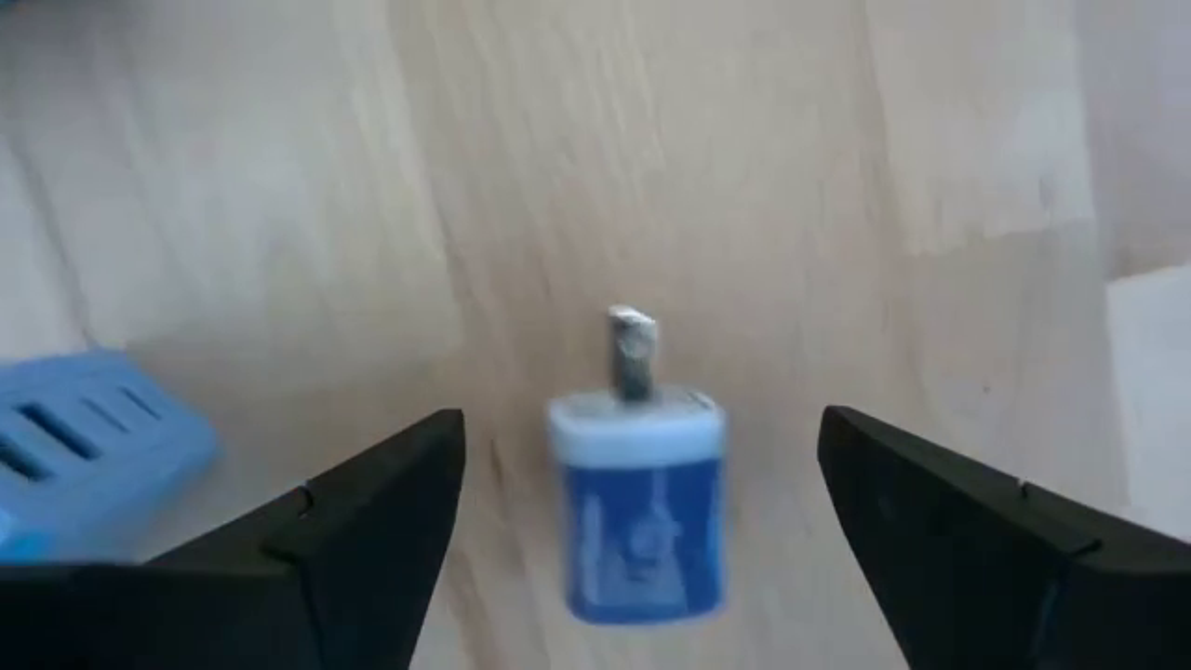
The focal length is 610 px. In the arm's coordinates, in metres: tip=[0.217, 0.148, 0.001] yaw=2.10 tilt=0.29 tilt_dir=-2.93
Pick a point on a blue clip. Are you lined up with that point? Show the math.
Blue clip: pixel (635, 501)
Going straight down, the gripper lands at: (651, 436)
Gap right in the picture ~ -0.004 m
Gap up in the picture ~ -0.009 m
Picture right, in the arm's axes = (cos(yaw), sin(yaw)) = (cos(2.10), sin(2.10)) = (-0.505, 0.863)
Picture up, in the arm's axes = (-sin(yaw), cos(yaw)) = (-0.863, -0.505)
Move = gap right * picture right + gap up * picture up = -0.004 * (-0.505, 0.863) + (-0.009) * (-0.863, -0.505) = (0.010, 0.001) m
Goal = tip + move = (0.217, 0.148) + (0.010, 0.001) = (0.227, 0.149) m
Distance to move = sqrt(0.010**2 + 0.001**2) = 0.010 m
Lined up (within 0.02 m)? 0.010 < 0.02, so yes
